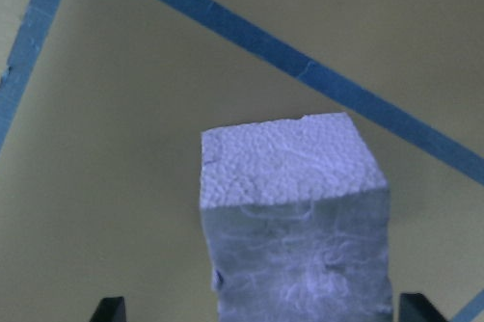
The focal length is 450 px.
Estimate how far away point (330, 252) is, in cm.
13.7
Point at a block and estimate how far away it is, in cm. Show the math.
Position in the image: (295, 189)
Opposite edges: (207, 242), (387, 220)
Size in pixels = √((387 − 207)² + (242 − 220)²) = 181 px
True size ≈ 5.5 cm
Distance = focal length × true size ÷ size in pixels = 450 × 5.5 ÷ 181 = 13.7 cm
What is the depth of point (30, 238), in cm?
21.0
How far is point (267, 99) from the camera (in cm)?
17.9
